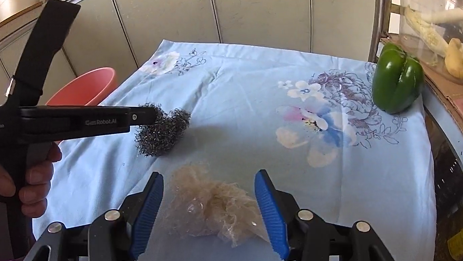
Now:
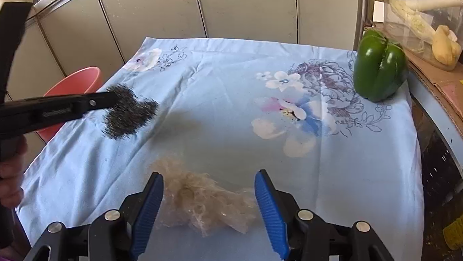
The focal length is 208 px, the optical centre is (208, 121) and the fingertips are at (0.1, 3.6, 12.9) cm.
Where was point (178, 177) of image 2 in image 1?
[207, 187]
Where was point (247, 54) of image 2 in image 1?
[267, 62]
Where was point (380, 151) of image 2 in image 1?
[397, 162]
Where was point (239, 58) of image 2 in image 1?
[259, 65]
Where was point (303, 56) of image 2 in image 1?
[322, 66]
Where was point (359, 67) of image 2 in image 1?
[379, 80]
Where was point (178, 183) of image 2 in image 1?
[208, 192]
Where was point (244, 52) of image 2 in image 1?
[264, 59]
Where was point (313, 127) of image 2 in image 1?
[334, 138]
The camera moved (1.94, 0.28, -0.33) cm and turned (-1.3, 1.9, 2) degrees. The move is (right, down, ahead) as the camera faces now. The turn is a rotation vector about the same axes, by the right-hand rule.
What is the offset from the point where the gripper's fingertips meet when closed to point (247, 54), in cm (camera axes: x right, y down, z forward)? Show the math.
Same point in image 1: (267, 62)
Lens distortion: too large to triangulate
Depth by eye ≈ 33.0 cm
Right of the camera ≈ 6.4 cm
Down from the camera ≈ -11.3 cm
Offset = (right, down, depth) - fingertips = (6.4, -11.3, 33.0) - (0.1, 3.6, 12.9) = (6.3, -14.9, 20.1) cm
Between the fingers? no
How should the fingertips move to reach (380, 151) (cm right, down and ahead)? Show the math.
Same point in image 1: (397, 162)
Lens distortion: too large to triangulate
Depth by eye ≈ 16.2 cm
Right of the camera ≈ 18.2 cm
Down from the camera ≈ 3.1 cm
Offset = (right, down, depth) - fingertips = (18.2, 3.1, 16.2) - (0.1, 3.6, 12.9) = (18.1, -0.5, 3.3) cm
Between the fingers? no
